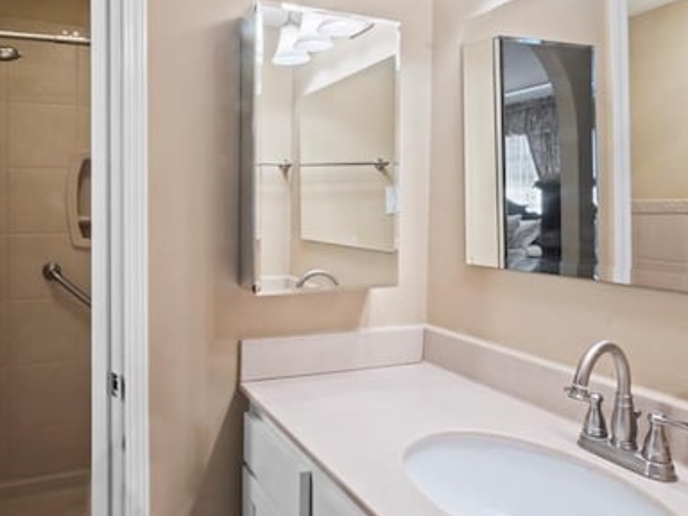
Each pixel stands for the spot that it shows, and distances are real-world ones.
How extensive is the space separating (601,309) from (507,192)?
13.2 inches

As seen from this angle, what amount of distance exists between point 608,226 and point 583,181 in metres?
0.10

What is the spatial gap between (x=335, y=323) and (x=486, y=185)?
0.53 metres

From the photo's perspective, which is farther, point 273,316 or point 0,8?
point 0,8

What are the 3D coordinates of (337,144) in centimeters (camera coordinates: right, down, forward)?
(-2, -30, 134)

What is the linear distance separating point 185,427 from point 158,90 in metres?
0.83

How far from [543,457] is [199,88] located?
3.56ft

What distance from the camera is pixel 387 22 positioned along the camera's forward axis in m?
1.35

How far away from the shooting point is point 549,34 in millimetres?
1199

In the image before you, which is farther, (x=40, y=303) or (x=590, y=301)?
(x=40, y=303)

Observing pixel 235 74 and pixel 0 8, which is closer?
pixel 235 74

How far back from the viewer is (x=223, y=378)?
4.21 ft

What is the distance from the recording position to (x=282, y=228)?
4.11ft

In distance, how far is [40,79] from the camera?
2039 millimetres

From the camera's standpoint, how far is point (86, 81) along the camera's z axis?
213 centimetres

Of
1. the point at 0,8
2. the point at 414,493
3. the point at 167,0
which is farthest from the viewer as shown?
the point at 0,8

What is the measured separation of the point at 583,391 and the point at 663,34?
639 mm

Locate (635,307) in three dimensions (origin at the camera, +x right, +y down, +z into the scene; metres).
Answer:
(0.54, 0.09, 1.09)

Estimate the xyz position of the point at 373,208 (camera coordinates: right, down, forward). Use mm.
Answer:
(70, -135, 1401)

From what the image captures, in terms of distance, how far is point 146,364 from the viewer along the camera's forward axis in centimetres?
118

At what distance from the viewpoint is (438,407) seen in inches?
46.9

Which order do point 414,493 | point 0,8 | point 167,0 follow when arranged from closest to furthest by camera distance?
1. point 414,493
2. point 167,0
3. point 0,8

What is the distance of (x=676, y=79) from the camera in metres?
0.98
